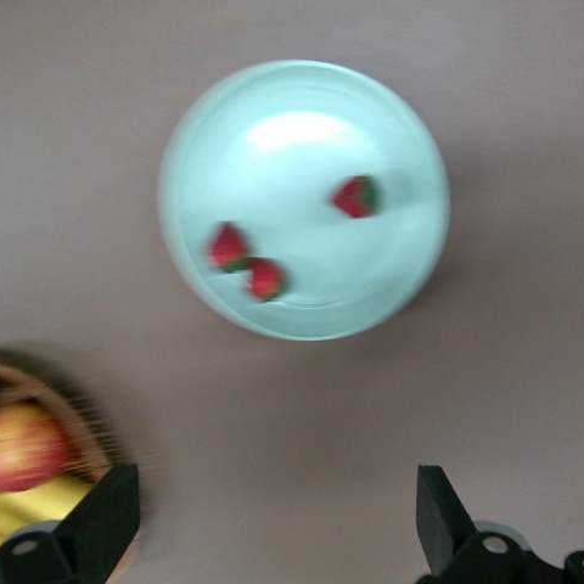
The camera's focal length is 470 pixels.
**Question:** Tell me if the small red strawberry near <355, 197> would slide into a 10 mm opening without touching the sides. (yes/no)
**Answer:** No

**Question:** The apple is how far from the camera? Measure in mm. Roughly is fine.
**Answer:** 390 mm

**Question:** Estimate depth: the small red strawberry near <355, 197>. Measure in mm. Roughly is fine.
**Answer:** 318 mm

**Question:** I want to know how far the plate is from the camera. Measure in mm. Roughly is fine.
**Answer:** 342 mm

